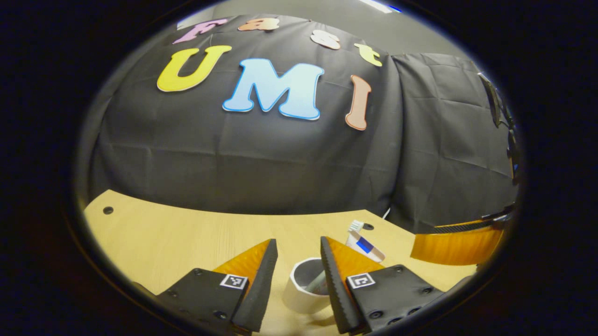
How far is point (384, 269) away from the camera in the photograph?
0.063 metres

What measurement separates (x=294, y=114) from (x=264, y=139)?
7.40 inches

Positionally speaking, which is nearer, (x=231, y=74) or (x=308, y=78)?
(x=231, y=74)

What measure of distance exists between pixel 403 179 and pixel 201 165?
1114 mm

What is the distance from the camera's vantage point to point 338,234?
45.0 centimetres

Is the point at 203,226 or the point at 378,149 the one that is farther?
the point at 378,149

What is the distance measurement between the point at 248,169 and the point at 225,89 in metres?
0.406

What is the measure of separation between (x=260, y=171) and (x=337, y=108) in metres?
0.511

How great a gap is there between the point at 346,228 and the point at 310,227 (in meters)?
0.142

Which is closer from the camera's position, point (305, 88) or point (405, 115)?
point (305, 88)

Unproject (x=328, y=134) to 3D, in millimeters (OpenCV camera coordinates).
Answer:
(142, -205, 687)

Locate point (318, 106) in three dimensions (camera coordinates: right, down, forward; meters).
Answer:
(0.093, -0.354, 0.642)

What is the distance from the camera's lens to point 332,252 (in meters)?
0.108

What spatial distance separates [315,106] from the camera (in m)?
0.638

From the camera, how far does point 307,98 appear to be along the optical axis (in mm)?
616

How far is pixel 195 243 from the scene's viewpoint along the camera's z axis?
10.26 inches

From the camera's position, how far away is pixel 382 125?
795 mm

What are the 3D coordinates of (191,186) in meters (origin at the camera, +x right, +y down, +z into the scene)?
(-0.442, 0.069, 0.501)

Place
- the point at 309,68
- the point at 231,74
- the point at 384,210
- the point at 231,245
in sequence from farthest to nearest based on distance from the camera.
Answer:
the point at 384,210 > the point at 309,68 > the point at 231,74 > the point at 231,245

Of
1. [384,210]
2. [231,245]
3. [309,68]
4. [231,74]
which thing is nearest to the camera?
[231,245]

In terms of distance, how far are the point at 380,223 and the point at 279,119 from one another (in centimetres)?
67.9

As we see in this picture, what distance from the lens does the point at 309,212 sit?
0.740 meters

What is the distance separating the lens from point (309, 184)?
703mm
